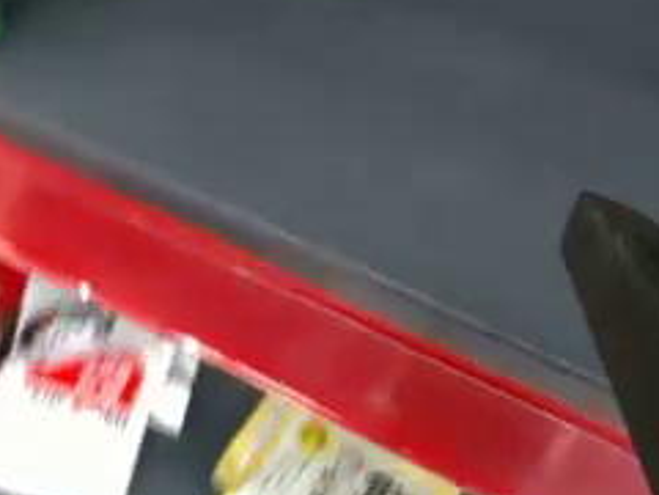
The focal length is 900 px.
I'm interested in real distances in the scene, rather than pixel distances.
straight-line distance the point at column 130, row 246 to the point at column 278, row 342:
2 inches
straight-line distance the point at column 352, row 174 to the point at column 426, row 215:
1 inch
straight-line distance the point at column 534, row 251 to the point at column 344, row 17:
5 inches
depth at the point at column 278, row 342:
11 inches
